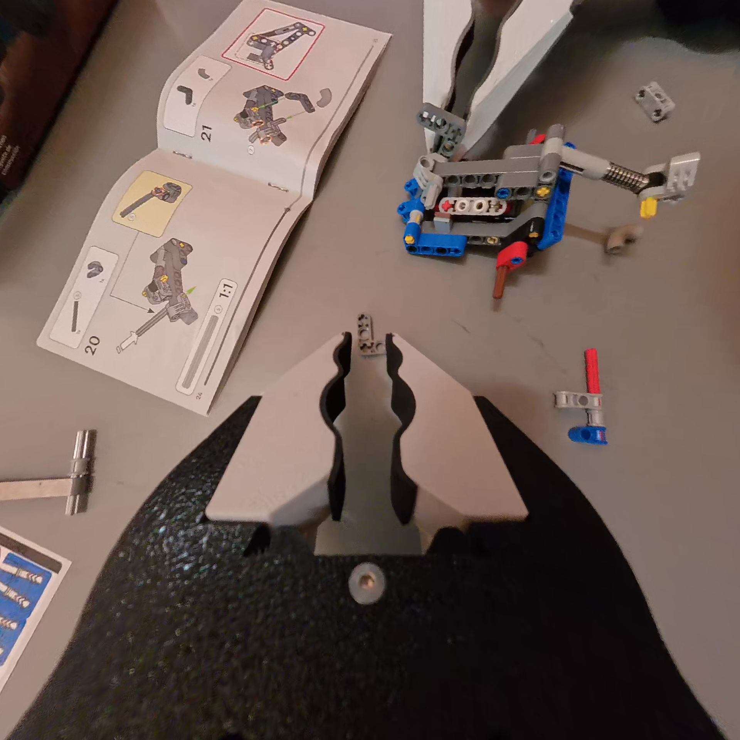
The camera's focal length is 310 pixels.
what depth is the surface at [106, 291] at
No need to be exact. Don't use digits.

Seven inches

For this image, determine the depth of the surface at [378, 105]. No need to be exact. Don't use digits.

Eight inches

Ranking the surface at [331, 411] and the surface at [359, 400] by distance from the camera, which comes out farther?

The surface at [359, 400]

Which one's nearer, the surface at [698, 135] or the surface at [508, 58]?

The surface at [508, 58]

